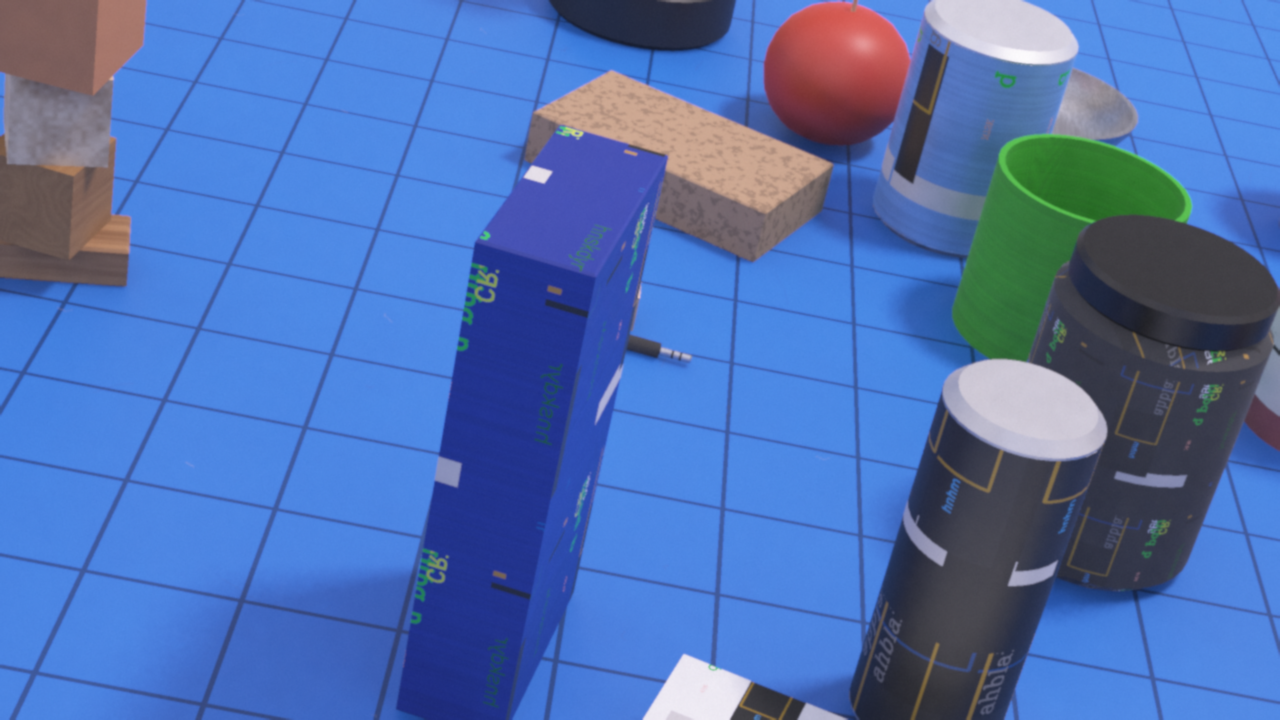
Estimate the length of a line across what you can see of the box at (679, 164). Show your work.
Physical span ≈ 13.8 cm
Edge pixels: (542, 107), (808, 219)
Span in pixels = √((808 − 542)² + (219 − 107)²) = 289 px
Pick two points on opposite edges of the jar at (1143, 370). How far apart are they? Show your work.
Physical span ≈ 14.3 cm
Edge pixels: (1073, 583), (1192, 225)
Span in pixels = √((1192 − 1073)² + (583 − 225)²) = 377 px
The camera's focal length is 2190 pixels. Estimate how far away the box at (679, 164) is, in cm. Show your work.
Distance from the camera = focal length × physical span ÷ span in pixels = 2190 × 13.8 ÷ 289 = 104.6 cm
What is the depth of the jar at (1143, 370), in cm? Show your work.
Distance from the camera = focal length × physical span ÷ span in pixels = 2190 × 14.3 ÷ 377 = 83.1 cm
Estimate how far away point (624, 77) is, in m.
1.096
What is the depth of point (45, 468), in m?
0.785
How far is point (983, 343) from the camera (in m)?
0.980
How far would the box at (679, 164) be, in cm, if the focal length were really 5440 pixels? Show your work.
Distance from the camera = focal length × physical span ÷ span in pixels = 5440 × 13.8 ÷ 289 = 259.8 cm
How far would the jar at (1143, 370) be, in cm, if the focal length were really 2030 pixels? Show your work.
Distance from the camera = focal length × physical span ÷ span in pixels = 2030 × 14.3 ÷ 377 = 77.0 cm
